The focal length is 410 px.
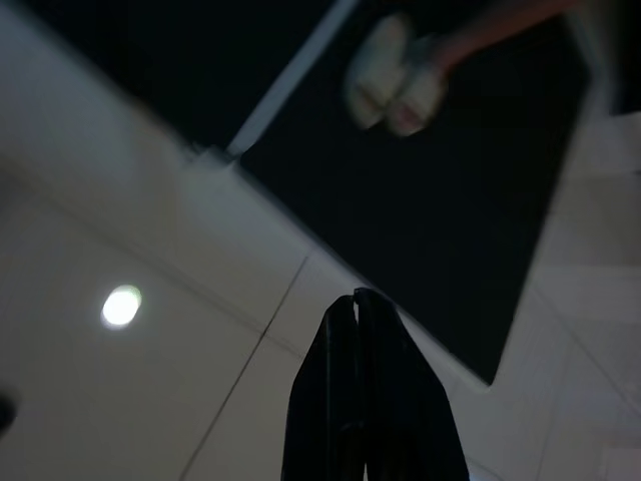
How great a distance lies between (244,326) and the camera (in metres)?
0.782

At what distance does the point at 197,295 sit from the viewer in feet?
2.469

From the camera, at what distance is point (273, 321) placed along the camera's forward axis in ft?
2.639

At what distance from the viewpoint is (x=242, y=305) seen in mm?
780

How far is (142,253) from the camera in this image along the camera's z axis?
0.716 meters

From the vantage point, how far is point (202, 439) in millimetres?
735

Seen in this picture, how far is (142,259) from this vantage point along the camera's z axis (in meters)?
0.717
